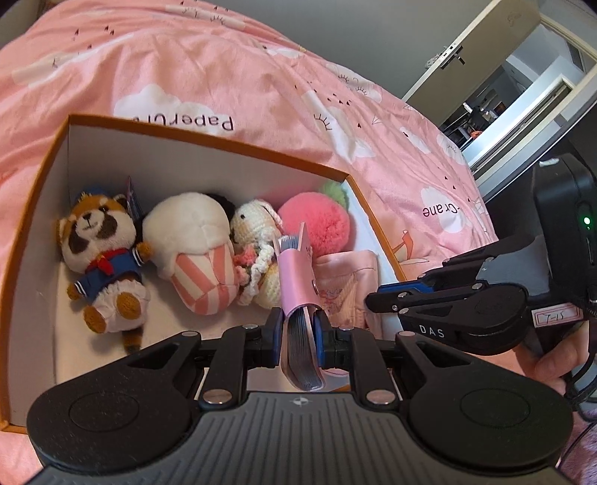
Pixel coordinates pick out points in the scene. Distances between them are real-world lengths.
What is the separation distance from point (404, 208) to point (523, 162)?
1.916m

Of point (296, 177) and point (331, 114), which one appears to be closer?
point (296, 177)

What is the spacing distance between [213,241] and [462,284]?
0.205 meters

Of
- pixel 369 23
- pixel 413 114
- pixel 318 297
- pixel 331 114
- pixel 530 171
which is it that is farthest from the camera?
pixel 530 171

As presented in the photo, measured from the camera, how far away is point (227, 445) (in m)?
0.044

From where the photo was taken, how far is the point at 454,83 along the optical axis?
1.684 meters

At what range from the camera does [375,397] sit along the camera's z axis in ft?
0.191

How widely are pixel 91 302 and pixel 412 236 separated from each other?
1.402 feet

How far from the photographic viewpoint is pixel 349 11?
129.0cm

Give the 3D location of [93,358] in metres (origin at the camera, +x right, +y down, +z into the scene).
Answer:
(-0.166, 0.088, 0.164)

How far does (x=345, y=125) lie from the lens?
1.808 ft

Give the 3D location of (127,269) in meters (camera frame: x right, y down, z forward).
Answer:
(-0.129, 0.016, 0.179)

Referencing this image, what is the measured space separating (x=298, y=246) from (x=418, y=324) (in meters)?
0.091

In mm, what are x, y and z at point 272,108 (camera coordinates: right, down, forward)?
(-42, -217, 390)

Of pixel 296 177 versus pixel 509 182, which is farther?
pixel 509 182

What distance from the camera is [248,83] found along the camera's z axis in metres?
0.394

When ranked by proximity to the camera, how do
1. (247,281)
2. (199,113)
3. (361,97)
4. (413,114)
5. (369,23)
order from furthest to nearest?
(369,23) > (413,114) > (361,97) > (199,113) > (247,281)

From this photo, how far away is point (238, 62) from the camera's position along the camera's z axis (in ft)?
1.279

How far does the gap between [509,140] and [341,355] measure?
371.2 centimetres

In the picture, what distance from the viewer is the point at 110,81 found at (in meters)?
0.263

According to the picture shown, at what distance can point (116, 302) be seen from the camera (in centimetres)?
15.6

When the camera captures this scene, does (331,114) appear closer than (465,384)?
No

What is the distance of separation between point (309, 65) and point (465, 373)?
82.8 cm
